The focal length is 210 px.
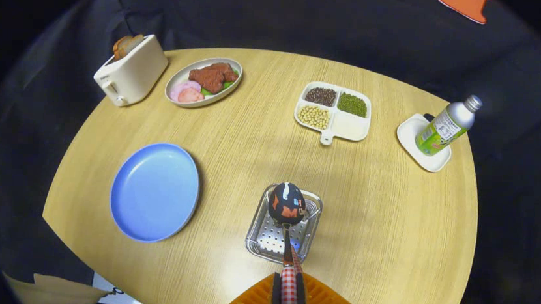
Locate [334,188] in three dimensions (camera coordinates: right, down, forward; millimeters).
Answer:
(107, 68, 341)

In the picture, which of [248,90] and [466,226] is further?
[248,90]

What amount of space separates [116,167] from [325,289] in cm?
48.9

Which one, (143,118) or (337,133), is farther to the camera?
(143,118)

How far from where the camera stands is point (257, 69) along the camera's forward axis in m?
0.529

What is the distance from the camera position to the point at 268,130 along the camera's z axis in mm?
414

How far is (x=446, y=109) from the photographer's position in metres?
0.269

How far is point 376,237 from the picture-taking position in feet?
0.945

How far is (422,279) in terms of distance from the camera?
23.2cm

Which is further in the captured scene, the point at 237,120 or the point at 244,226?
the point at 237,120

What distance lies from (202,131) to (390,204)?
0.393 metres

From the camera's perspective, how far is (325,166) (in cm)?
36.5

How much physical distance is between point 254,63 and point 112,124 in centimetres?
43.4

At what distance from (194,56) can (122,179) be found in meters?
0.487

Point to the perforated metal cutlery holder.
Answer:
[270, 242]

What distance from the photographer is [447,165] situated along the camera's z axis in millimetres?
353

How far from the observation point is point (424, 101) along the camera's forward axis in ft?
1.514

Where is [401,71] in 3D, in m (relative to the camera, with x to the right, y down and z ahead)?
(0.388, -0.309, 0.528)
